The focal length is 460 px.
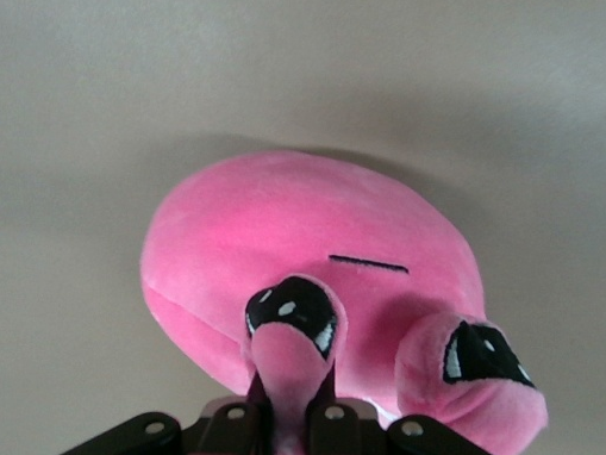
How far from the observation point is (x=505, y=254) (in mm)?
324

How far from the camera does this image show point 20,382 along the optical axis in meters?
0.366

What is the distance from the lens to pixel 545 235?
1.045ft

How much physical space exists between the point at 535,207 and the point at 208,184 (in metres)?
0.220

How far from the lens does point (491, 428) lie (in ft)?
0.526

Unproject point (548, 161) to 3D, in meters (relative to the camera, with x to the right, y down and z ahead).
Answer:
(0.165, -0.044, 0.301)

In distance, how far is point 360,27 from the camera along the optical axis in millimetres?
275

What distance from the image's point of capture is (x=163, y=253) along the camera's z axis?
0.256 m

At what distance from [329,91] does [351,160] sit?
4.6cm

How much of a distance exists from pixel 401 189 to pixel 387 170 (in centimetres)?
2.1

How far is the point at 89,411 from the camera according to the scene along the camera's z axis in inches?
14.76

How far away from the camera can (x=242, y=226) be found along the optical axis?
9.63 inches

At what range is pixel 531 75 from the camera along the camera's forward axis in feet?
0.925

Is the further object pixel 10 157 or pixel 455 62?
pixel 10 157

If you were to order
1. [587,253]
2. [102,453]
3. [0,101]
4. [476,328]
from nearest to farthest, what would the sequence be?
[102,453] → [476,328] → [0,101] → [587,253]

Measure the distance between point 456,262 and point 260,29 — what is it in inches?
7.12

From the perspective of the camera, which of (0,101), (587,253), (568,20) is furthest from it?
(587,253)

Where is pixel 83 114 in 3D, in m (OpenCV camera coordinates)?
(-0.138, -0.071, 0.295)

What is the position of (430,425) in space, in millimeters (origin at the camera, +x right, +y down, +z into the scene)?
(31, 48, 110)

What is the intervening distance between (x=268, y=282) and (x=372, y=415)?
116 mm

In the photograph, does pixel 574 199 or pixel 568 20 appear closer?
pixel 568 20

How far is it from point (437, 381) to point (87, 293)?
0.874 feet

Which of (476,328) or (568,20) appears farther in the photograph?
(568,20)
